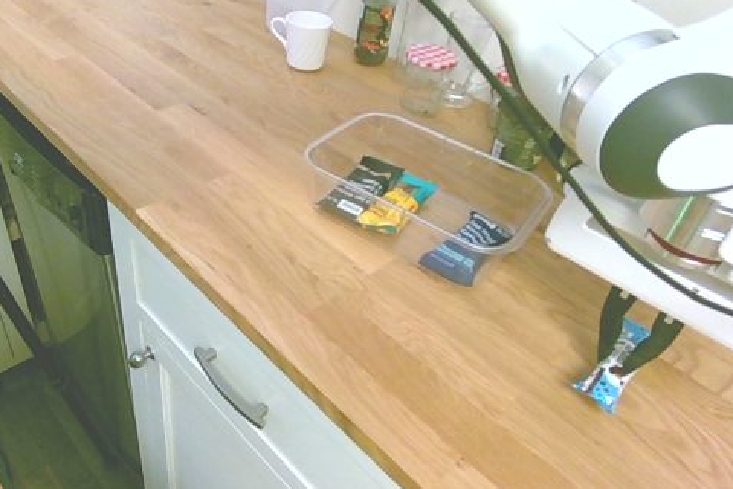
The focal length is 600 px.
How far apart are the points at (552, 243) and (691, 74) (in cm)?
23.4
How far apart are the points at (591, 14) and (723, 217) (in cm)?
15.9
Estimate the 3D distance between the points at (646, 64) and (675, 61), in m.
0.014
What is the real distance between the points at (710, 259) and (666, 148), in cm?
13.5
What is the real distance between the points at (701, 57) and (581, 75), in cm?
6.2
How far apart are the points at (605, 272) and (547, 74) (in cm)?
19.8
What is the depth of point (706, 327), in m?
0.454
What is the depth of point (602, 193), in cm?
47.6
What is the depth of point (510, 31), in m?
0.411
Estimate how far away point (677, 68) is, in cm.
32.3
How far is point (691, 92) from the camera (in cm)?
31.6
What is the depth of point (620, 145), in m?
0.336
